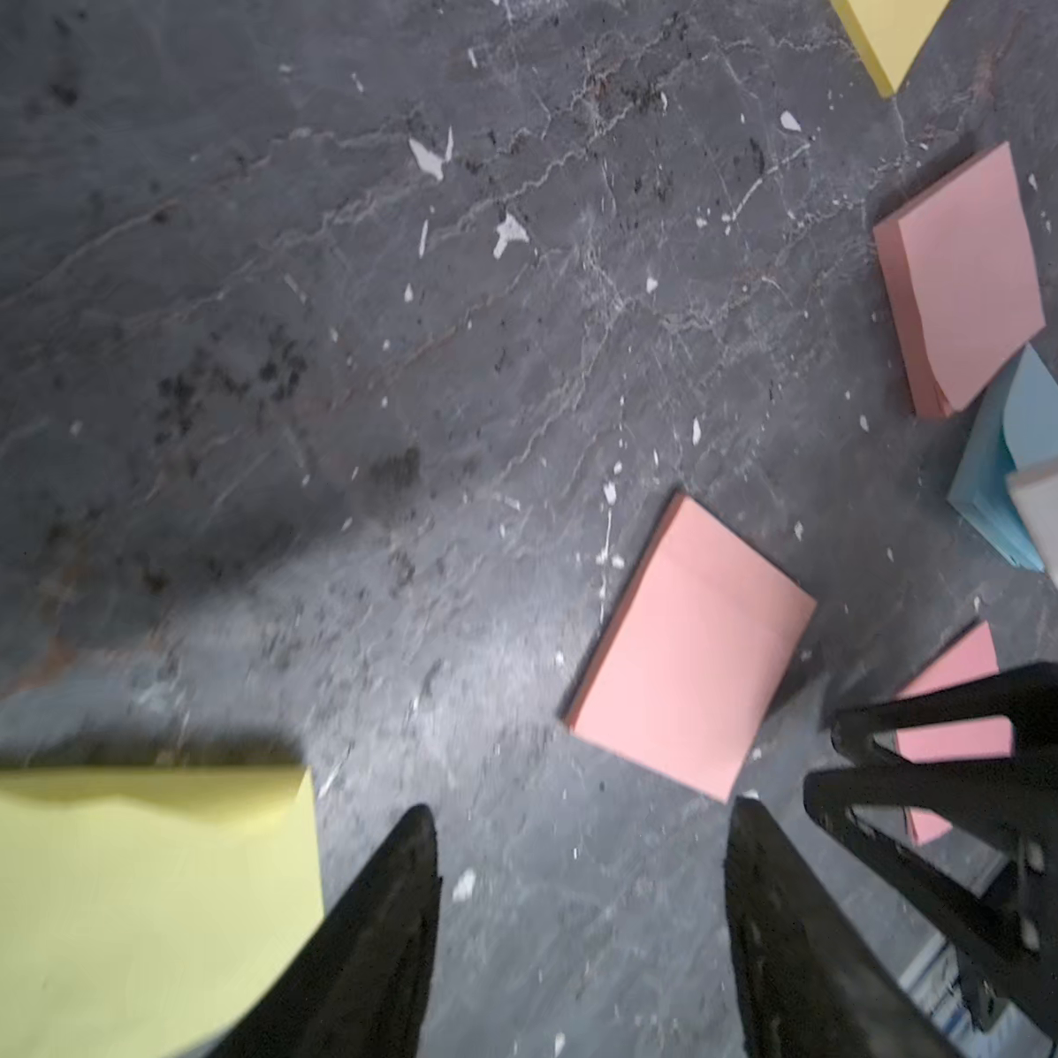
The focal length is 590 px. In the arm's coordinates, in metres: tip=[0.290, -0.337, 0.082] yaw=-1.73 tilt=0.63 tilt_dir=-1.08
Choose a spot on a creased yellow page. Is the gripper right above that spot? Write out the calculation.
Creased yellow page: pixel (81, 911)
Going straight down, the gripper lands at: (447, 685)
Gap right in the picture: about -0.077 m
Gap up in the picture: about -0.029 m
Picture right, in the arm's axes = (cos(yaw), sin(yaw)) = (cos(-1.73), sin(-1.73)) = (-0.159, -0.987)
Picture up, in the arm's axes = (-sin(yaw), cos(yaw)) = (0.987, -0.159)
Move = gap right * picture right + gap up * picture up = -0.077 * (-0.159, -0.987) + (-0.029) * (0.987, -0.159) = (-0.016, 0.081) m
Target = tip + move = (0.290, -0.337) + (-0.016, 0.081) = (0.274, -0.256) m
Length of the move = sqrt((-0.016)^2 + 0.081^2) = 0.083 m
Lined up (within 0.02 m)? 0.083 >= 0.02, so no
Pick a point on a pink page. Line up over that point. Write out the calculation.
Pink page: pixel (970, 650)
Going straight down, the gripper lands at: (447, 685)
Gap right in the picture: about 0.254 m
Gap up in the picture: about -0.034 m (measured in the arm's xy plane; from this camera angle, the point appears above the landing spot)
Picture right, in the arm's axes = (cos(yaw), sin(yaw)) = (cos(-1.73), sin(-1.73)) = (-0.159, -0.987)
Picture up, in the arm's axes = (-sin(yaw), cos(yaw)) = (0.987, -0.159)
Move = gap right * picture right + gap up * picture up = 0.254 * (-0.159, -0.987) + (-0.034) * (0.987, -0.159) = (-0.074, -0.245) m
Target = tip + move = (0.290, -0.337) + (-0.074, -0.245) = (0.216, -0.582) m
Length of the move = sqrt((-0.074)^2 + (-0.245)^2) = 0.256 m
Lined up before moving (within 0.02 m)? 0.256 >= 0.02, so no
